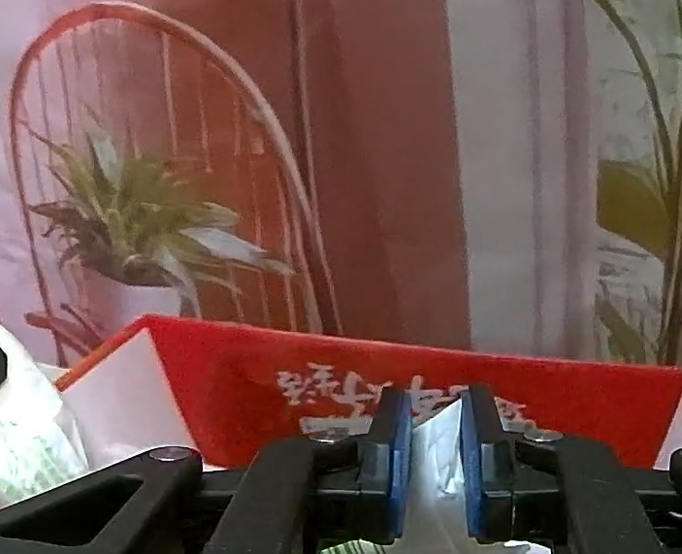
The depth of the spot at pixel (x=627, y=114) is 42.6 centimetres.
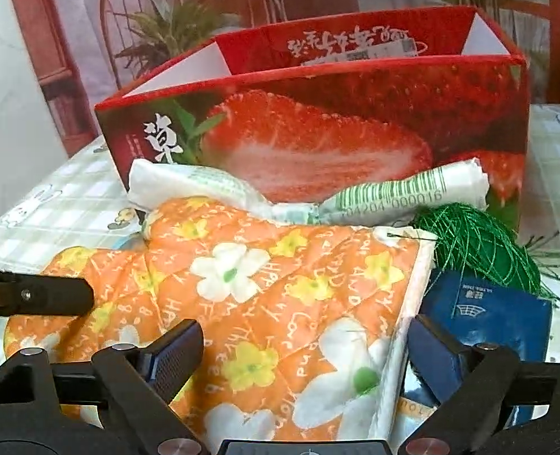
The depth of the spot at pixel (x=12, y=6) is 90.8 centimetres.
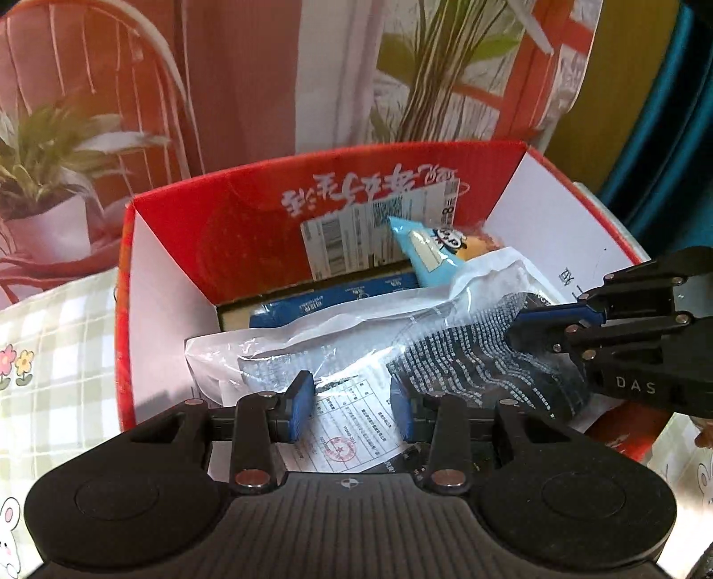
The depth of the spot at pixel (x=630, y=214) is 51.8 centimetres.
